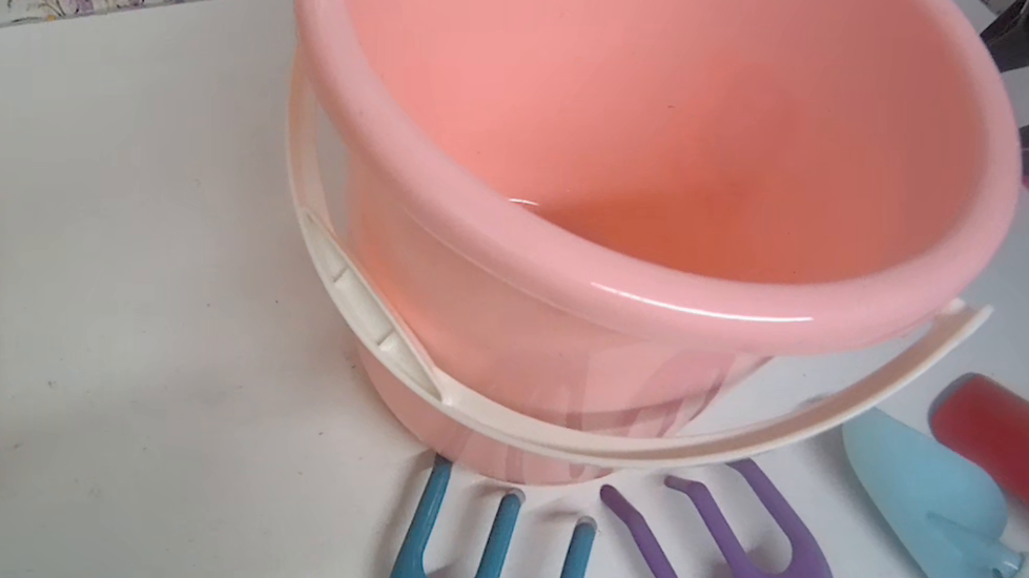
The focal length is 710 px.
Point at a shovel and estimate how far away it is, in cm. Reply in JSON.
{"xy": [937, 495], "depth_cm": 34.3}
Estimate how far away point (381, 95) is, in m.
0.17
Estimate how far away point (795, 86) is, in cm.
27.5
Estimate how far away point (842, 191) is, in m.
0.25
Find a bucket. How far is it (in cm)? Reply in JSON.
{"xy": [663, 101], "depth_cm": 32.2}
